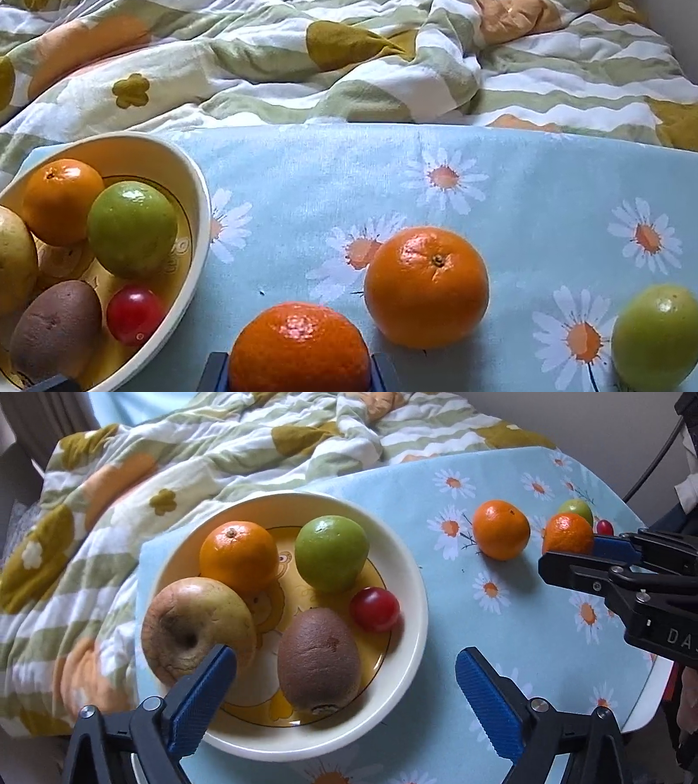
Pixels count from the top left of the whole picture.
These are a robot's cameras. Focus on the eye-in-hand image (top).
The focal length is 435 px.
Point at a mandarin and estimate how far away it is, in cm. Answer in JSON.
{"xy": [299, 369], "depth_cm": 10.1}
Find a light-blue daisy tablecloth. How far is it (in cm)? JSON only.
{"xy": [472, 172], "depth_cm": 25.9}
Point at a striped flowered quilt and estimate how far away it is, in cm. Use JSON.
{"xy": [295, 45], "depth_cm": 62.2}
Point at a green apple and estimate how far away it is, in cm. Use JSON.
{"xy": [659, 338], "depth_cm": 14.1}
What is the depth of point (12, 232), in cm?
21.6
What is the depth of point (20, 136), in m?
0.615
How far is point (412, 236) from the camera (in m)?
0.191
